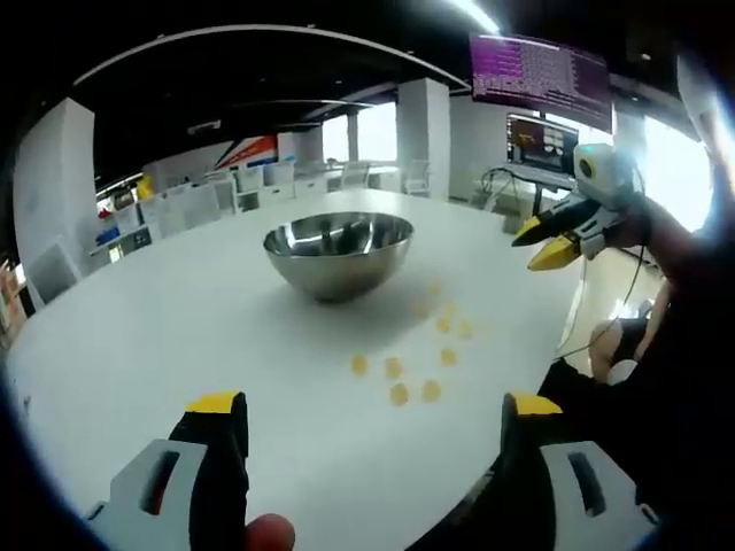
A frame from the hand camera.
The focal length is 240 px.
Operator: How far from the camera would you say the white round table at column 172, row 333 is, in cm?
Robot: 25.0
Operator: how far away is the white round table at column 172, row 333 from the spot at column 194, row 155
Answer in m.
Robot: 8.122
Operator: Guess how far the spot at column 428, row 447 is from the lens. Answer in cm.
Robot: 14.4
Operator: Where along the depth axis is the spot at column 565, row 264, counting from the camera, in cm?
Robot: 20.1
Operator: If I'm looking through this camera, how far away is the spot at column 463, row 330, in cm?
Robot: 26.1
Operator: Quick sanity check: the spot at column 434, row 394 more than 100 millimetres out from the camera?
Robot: Yes
